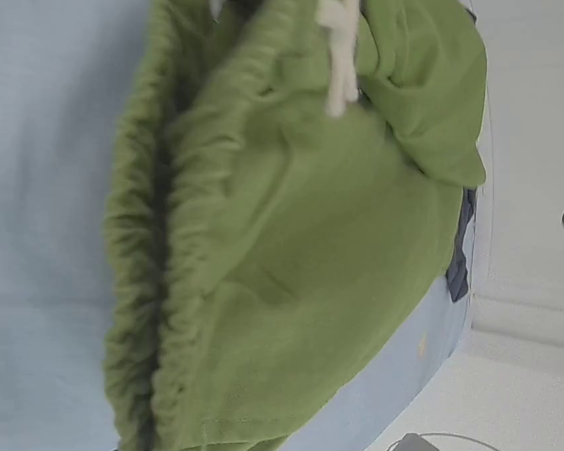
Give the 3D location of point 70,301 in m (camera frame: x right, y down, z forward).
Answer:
(-0.064, 0.023, 0.091)

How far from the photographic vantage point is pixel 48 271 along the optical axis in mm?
85

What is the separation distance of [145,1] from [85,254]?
9.8cm

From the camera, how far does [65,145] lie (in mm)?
91

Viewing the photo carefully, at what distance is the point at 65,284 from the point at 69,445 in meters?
0.059

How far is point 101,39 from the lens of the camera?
100 millimetres

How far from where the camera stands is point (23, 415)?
75 millimetres

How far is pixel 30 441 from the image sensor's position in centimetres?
7.6

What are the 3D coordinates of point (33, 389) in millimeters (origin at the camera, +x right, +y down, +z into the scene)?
(-73, 50, 79)

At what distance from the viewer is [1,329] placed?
7.2 cm

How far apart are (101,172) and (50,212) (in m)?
0.022

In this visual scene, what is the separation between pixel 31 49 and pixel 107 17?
3.1 centimetres

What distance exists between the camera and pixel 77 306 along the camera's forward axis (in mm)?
93

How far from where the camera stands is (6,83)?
75 mm

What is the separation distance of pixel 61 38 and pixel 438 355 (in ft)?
2.234

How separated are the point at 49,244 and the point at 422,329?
477 millimetres

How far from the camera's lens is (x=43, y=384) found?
8.2cm

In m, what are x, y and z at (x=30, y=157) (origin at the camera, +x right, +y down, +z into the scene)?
(-0.070, -0.023, 0.081)

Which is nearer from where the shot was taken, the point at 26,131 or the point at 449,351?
the point at 26,131

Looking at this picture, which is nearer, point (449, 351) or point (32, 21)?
point (32, 21)
